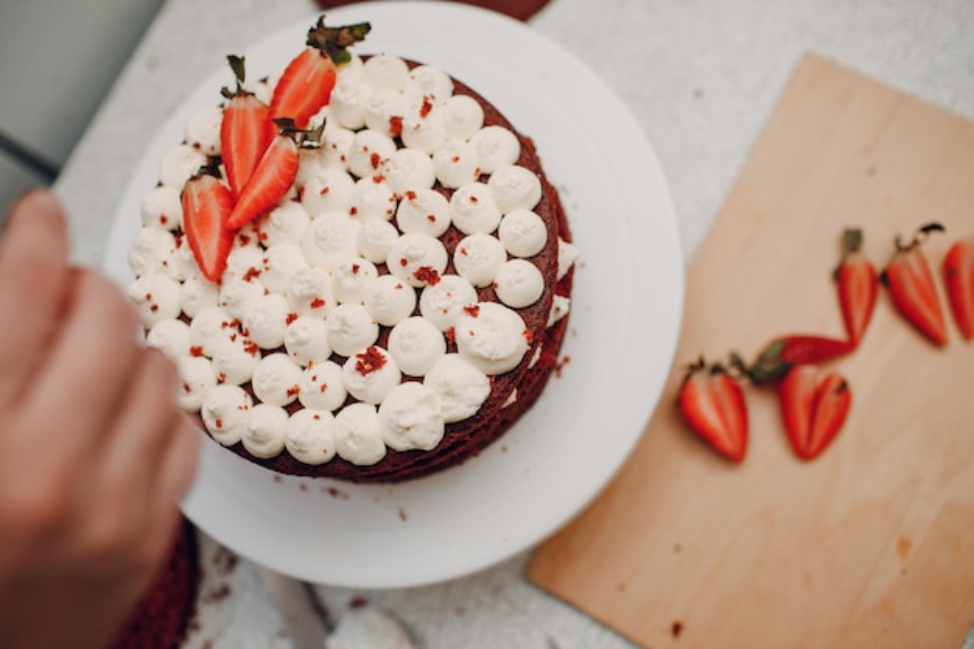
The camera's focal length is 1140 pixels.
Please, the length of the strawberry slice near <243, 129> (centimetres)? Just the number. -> 5.5
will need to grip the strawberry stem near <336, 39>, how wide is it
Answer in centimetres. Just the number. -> 2.6
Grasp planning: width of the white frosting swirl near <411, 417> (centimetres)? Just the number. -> 2.5
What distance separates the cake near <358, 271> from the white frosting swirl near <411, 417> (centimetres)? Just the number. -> 6.2
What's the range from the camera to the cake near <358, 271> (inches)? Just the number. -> 17.6
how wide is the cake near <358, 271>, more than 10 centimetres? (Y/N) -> Y
